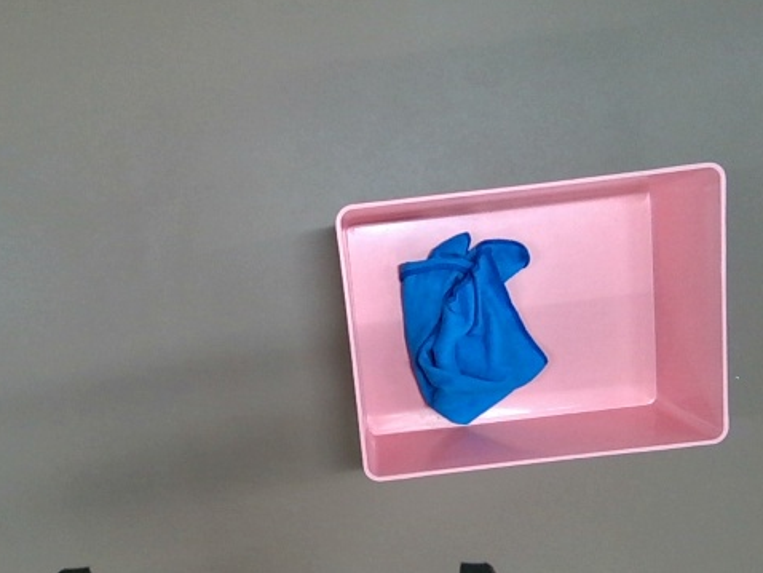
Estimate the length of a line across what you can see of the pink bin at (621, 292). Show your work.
Real size: about 33.5 cm
Edge pixels: (349, 344), (725, 301)
Size in the image = sqrt((725 - 349)^2 + (344 - 301)^2) = 378 px
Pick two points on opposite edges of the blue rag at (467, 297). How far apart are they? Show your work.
Real size: about 17.3 cm
Edge pixels: (457, 236), (486, 409)
Size in the image = sqrt((486 - 457)^2 + (409 - 236)^2) = 175 px
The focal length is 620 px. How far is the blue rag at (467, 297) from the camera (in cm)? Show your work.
Distance = focal length * real size / size in the image = 620 * 17.3 / 175 = 61.3 cm
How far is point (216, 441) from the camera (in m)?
0.649
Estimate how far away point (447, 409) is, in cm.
61.4
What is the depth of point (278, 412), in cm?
64.3
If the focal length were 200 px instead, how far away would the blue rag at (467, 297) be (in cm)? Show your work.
Distance = focal length * real size / size in the image = 200 * 17.3 / 175 = 19.8 cm
